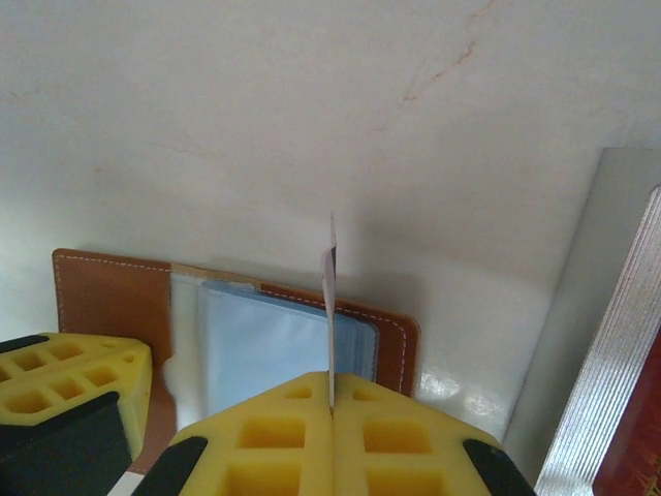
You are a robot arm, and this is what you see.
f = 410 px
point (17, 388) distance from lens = 12.5 cm
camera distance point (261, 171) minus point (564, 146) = 3.1 cm
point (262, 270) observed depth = 14.9 cm
